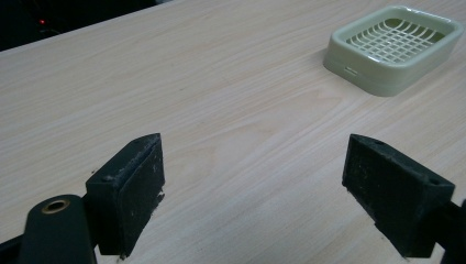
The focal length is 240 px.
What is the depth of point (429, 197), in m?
0.062
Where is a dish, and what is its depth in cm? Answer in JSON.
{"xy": [394, 48], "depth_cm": 25.8}
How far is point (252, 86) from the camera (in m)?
0.258
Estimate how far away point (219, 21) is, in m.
0.362
